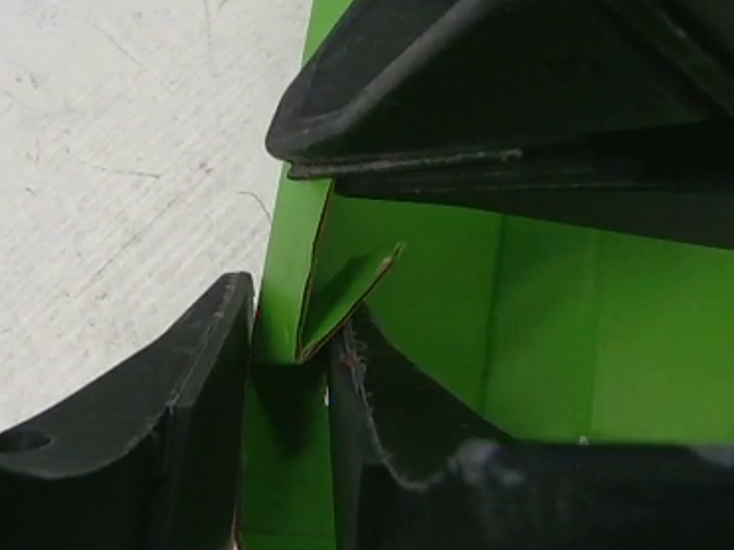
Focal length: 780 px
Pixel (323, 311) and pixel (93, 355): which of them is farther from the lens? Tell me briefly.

Pixel (93, 355) is more distant.

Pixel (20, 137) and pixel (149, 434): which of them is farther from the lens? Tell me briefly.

Pixel (20, 137) is more distant.

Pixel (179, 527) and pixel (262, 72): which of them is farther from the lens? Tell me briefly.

Pixel (262, 72) is more distant.

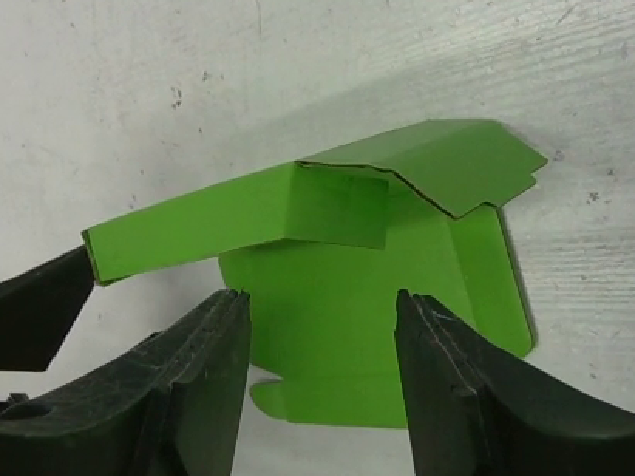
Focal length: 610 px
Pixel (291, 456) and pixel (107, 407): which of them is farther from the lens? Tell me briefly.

Pixel (291, 456) is more distant.

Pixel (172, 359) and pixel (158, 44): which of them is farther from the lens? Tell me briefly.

Pixel (158, 44) is more distant.

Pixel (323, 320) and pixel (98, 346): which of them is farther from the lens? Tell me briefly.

Pixel (98, 346) is more distant.

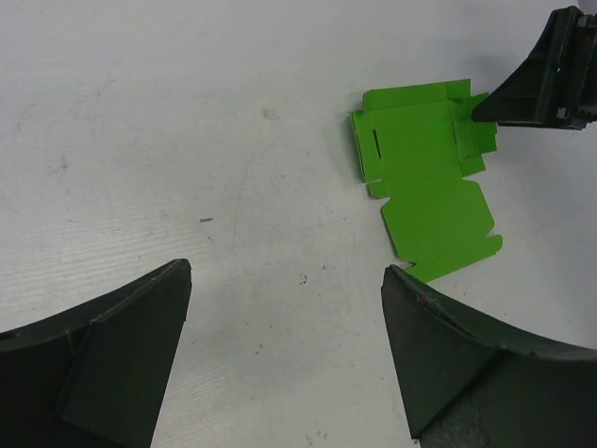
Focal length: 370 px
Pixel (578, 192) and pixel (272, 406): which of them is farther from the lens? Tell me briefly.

Pixel (578, 192) is more distant.

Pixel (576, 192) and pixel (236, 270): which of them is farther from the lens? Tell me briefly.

Pixel (576, 192) is more distant.

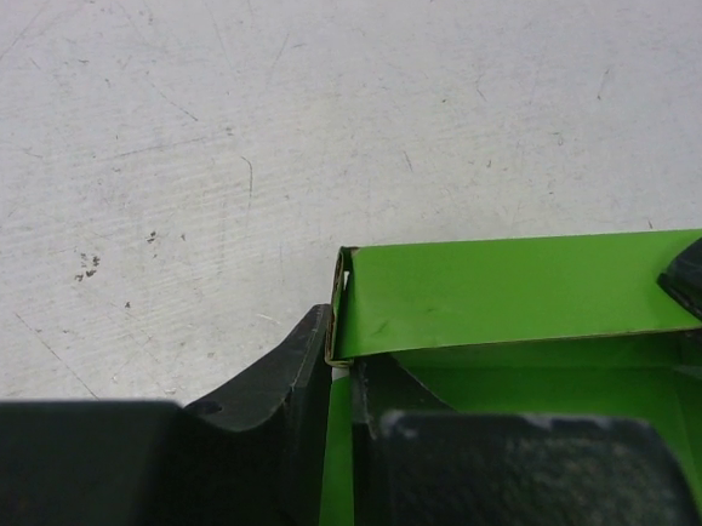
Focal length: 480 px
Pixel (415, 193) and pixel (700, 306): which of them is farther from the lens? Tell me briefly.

Pixel (415, 193) is more distant.

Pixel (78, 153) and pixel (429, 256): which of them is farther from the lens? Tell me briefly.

Pixel (78, 153) is more distant.

